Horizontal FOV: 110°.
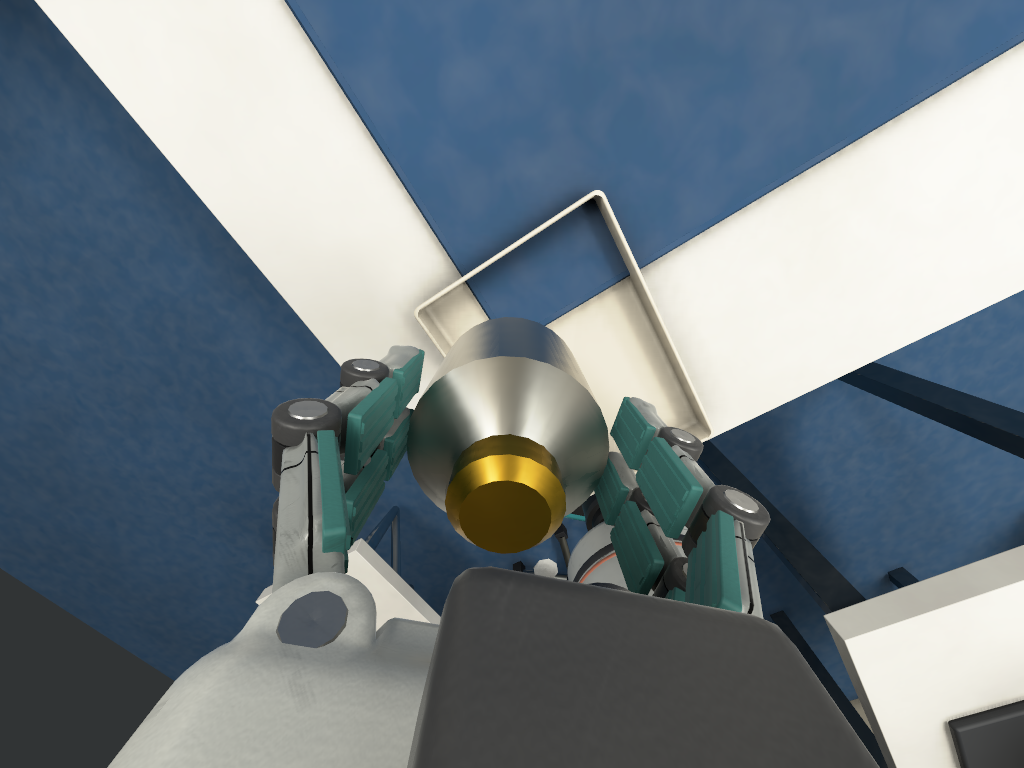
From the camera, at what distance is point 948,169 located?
1.069ft

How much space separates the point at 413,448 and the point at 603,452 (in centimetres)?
8.0

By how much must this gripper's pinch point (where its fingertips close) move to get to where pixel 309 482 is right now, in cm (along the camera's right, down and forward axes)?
(-3.9, -0.3, -8.1)

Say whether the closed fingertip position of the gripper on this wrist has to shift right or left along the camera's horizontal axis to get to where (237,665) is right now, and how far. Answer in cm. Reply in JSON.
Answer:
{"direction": "left", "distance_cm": 2.9}

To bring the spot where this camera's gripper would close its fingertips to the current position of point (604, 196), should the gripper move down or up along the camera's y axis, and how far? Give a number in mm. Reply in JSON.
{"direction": "up", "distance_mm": 180}

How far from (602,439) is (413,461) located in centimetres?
8.1

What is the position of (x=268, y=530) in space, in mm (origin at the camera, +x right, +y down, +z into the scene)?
(-972, 585, 1436)

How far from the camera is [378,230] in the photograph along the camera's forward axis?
1.133 feet

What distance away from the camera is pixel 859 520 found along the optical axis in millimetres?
1414

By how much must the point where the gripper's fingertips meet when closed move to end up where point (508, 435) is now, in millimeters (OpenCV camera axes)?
(-2, -3, -20)

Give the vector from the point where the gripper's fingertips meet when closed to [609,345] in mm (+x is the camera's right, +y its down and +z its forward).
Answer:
(104, -63, 236)

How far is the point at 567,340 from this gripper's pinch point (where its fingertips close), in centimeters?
25.1

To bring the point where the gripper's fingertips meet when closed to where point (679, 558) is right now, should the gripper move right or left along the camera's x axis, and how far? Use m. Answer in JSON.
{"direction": "right", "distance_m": 0.051}

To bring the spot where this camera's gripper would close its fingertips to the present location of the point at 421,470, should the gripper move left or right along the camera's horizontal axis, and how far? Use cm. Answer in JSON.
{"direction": "left", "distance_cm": 3.9}

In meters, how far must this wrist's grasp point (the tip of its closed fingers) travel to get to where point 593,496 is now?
0.779

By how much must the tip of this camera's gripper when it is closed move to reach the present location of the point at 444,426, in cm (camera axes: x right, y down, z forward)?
(-2.7, -0.6, -1.0)

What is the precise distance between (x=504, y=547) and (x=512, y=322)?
0.118 metres

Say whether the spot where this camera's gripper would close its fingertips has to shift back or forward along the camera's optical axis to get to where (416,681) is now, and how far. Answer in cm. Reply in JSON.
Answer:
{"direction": "back", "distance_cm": 10.8}

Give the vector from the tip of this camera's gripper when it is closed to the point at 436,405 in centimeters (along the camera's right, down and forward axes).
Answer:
(-3.0, -1.3, -0.6)

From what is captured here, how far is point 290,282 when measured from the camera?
363mm
